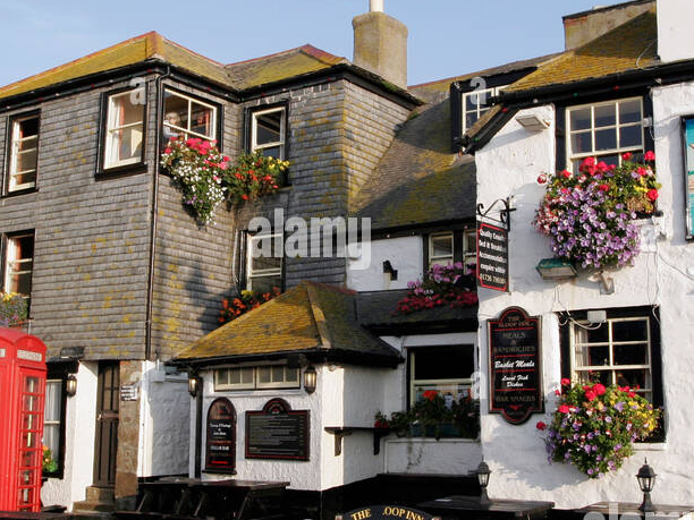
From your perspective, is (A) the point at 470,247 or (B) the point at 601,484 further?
(A) the point at 470,247

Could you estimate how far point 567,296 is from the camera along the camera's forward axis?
12199 mm

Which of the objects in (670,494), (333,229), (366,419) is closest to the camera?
(670,494)

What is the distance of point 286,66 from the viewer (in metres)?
21.2

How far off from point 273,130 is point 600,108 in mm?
9537

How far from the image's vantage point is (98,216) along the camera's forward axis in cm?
1879

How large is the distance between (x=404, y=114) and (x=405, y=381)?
296 inches

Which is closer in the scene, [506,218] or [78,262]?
[506,218]

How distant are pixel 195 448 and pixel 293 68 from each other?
8828 mm

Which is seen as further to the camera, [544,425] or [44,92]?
[44,92]

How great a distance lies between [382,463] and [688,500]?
241 inches

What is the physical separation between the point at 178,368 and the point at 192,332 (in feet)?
4.20

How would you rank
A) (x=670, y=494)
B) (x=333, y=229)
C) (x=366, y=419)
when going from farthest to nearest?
(x=333, y=229) → (x=366, y=419) → (x=670, y=494)

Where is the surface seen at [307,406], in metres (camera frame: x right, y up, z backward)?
(-0.63, -2.35, -15.09)

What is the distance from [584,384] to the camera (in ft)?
38.4

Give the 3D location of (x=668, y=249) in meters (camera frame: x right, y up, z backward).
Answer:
(3.88, 0.12, -11.64)

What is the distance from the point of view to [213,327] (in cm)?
1921

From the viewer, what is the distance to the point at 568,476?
11745 millimetres

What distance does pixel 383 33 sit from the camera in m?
21.8

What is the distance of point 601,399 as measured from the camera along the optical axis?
37.7 feet

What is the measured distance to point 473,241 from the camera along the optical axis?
1673cm

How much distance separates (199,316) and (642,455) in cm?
997

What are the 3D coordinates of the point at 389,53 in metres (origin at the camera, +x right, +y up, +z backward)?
(0.96, 4.72, -21.93)
